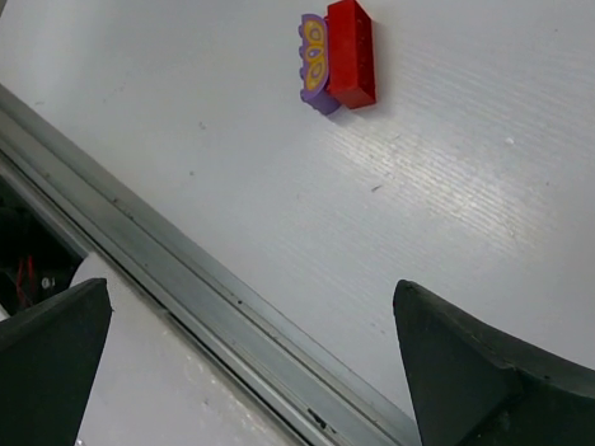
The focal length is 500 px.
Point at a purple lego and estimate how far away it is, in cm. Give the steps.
Position in the image: (313, 31)
Endpoints: (305, 14), (322, 113)
Apparent span = √((322 − 305)² + (113 − 14)²) = 100 px
Actual span ≈ 6.7 cm
Depth = focal length × actual span ÷ apparent span = 500 × 6.7 ÷ 100 = 33.5 cm
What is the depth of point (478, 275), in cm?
28.8
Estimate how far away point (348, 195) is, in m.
0.34
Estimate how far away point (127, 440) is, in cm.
41.2
